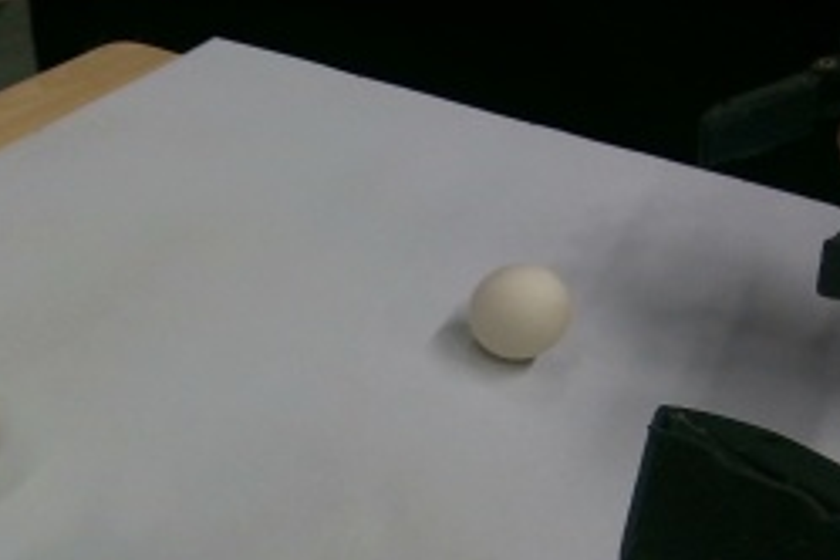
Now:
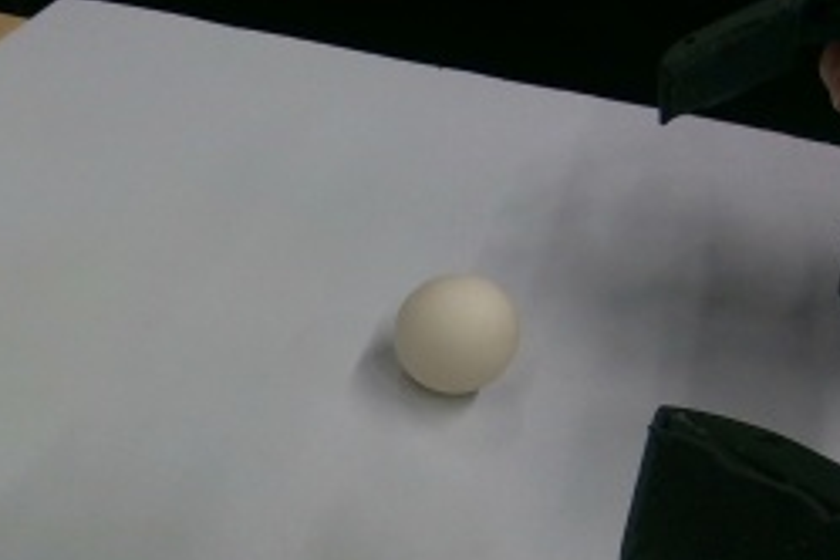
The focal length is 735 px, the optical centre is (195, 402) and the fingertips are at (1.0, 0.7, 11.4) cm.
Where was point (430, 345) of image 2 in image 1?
[498, 318]
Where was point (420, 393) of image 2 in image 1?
[485, 358]
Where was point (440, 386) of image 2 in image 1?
[503, 352]
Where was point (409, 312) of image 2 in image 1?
[483, 291]
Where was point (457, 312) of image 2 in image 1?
[522, 292]
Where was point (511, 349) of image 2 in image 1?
[563, 324]
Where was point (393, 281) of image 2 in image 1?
[471, 273]
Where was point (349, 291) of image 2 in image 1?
[434, 282]
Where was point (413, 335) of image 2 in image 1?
[484, 309]
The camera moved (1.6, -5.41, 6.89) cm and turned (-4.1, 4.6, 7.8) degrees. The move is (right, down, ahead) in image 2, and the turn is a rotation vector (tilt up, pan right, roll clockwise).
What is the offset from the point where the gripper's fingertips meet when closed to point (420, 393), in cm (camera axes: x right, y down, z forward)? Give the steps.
Same point in image 1: (485, 358)
Lens distortion: small
With the camera's turn undone = (485, 358) rotated by (4.1, -4.6, -7.8) degrees = (409, 273)
Parallax in y = 273 - 393 = -120 px
Pixels from centre = 273 - 402 = -129 px
Depth = (focal length × move down - pixels from centre × move ahead) / parallax = (735 × (-5.41) - (-129) × 6.89) / (-120) = (-3976.35 - (-888.81)) / (-120) = -3087.54 / (-120) = 25.7 cm
Right of the camera = (x - centre x) × depth / focal length = (420 - 195) × 25.7 / 735 = 7.9 cm
Down from the camera = (y - centre y) × depth / focal length = (393 - 402) × 25.7 / 735 = -0.3 cm
Offset = (right, down, depth) - fingertips = (7.9, -0.3, 25.7) - (1.0, 0.7, 11.4) = (6.9, -1.0, 14.3) cm
Between the fingers? no
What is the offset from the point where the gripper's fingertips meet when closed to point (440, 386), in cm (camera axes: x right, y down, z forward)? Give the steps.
Same point in image 1: (503, 352)
Lens distortion: small
With the camera's turn undone = (503, 352) rotated by (4.1, -4.6, -7.8) degrees = (426, 264)
Parallax in y = 264 - 386 = -122 px
Pixels from centre = 264 - 402 = -138 px
Depth = (focal length × move down - pixels from centre × move ahead) / parallax = (735 × (-5.41) - (-138) × 6.89) / (-122) = (-3976.35 - (-950.82)) / (-122) = -3025.53 / (-122) = 24.8 cm
Right of the camera = (x - centre x) × depth / focal length = (440 - 195) × 24.8 / 735 = 8.3 cm
Down from the camera = (y - centre y) × depth / focal length = (386 - 402) × 24.8 / 735 = -0.5 cm
Offset = (right, down, depth) - fingertips = (8.3, -0.5, 24.8) - (1.0, 0.7, 11.4) = (7.3, -1.2, 13.4) cm
Between the fingers? no
